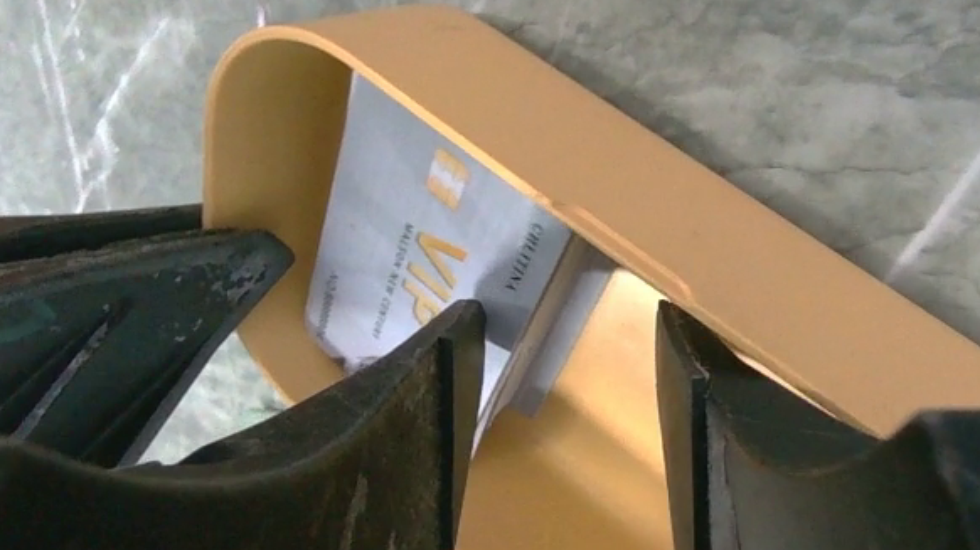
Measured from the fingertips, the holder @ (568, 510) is 5.9 centimeters away.
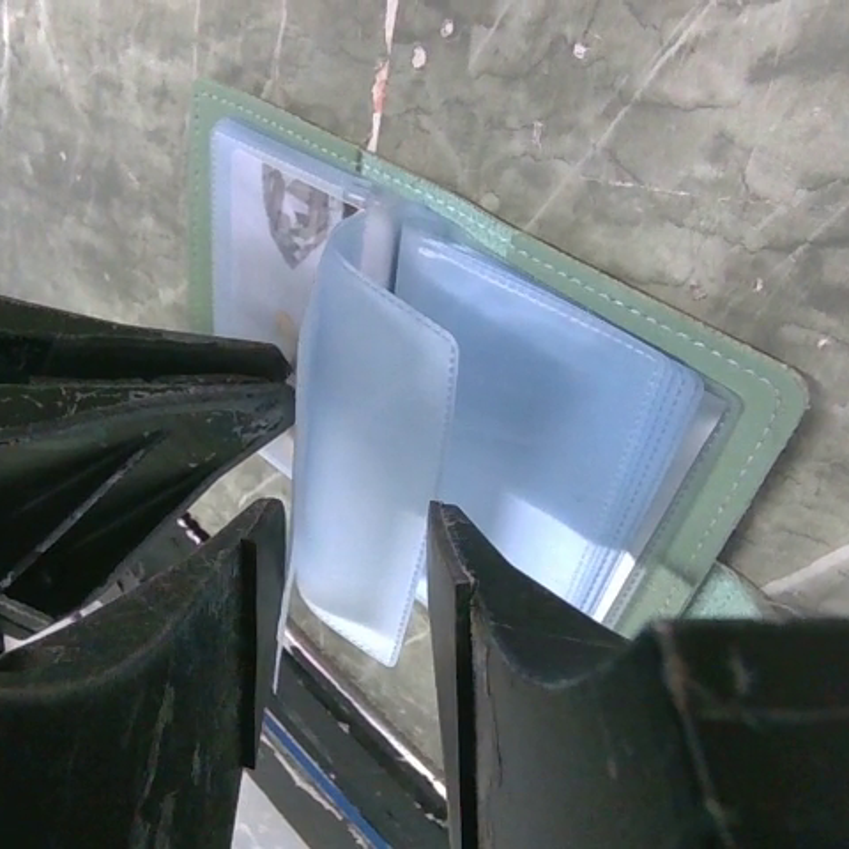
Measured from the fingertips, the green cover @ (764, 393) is 7.6 centimeters away.
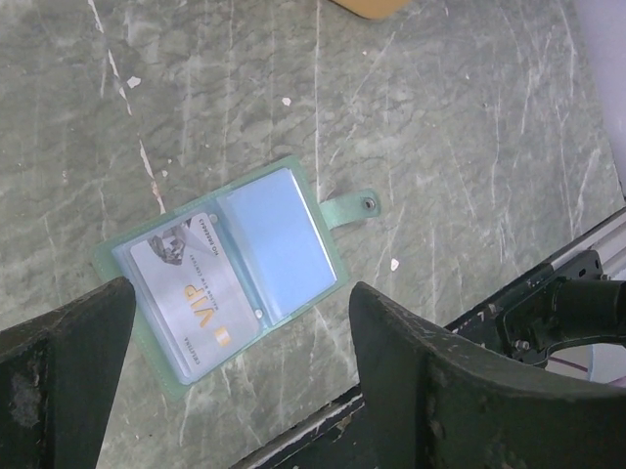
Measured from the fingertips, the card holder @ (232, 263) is 12.7 centimeters away.
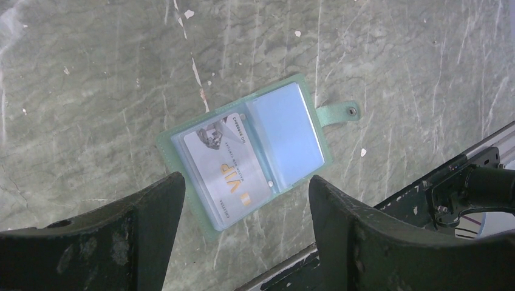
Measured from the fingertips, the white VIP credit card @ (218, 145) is 8.3 centimeters away.
